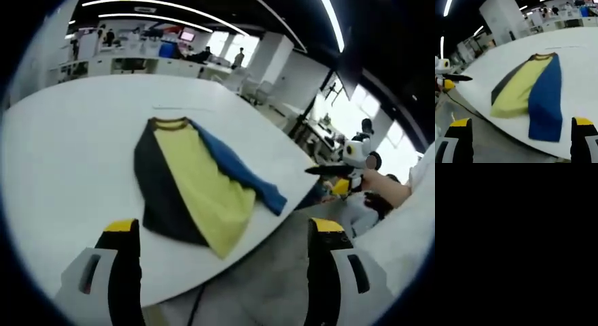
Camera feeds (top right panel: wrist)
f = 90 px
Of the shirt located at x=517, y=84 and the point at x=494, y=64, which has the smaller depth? the shirt located at x=517, y=84
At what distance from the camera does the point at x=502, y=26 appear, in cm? 271.1 cm
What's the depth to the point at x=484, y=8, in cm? 245.3 cm
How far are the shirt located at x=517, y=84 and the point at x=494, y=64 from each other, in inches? 21.2 in
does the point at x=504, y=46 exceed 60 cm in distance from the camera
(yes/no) yes
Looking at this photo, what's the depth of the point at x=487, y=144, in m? 0.241 m
